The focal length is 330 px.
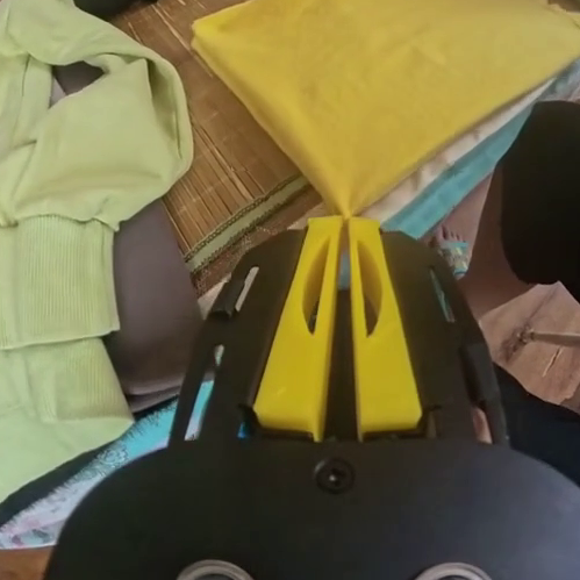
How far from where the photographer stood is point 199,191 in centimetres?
22.0

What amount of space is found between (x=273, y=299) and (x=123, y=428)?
0.136 m

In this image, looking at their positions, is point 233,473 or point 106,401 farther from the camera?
point 106,401

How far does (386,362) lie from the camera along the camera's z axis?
0.074 metres

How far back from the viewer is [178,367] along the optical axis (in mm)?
177

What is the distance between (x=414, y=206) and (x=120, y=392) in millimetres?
203

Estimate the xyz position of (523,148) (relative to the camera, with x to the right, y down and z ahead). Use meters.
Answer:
(0.221, -0.127, 0.239)

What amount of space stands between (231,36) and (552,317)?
2.910 feet

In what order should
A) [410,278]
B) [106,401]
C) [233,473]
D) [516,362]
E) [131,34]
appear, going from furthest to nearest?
1. [516,362]
2. [131,34]
3. [106,401]
4. [410,278]
5. [233,473]

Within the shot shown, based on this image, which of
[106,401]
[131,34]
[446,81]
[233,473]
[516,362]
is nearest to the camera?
[233,473]

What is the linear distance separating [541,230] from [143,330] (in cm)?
33.8

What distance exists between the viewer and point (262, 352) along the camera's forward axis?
0.262 feet

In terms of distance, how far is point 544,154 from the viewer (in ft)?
0.719

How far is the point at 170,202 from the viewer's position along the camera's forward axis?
0.222 m

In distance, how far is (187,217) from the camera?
218 millimetres

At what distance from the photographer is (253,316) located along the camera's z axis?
87 mm

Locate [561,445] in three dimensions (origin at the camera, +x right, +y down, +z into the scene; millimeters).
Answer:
(173, 118, 164)

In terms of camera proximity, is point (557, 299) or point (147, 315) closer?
point (147, 315)

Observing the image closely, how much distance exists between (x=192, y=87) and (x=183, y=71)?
0.029 m

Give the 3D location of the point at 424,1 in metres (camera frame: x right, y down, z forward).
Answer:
(0.120, -0.269, 0.211)

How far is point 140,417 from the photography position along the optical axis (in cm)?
19.5

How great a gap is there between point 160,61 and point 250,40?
79 millimetres

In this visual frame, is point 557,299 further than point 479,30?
Yes
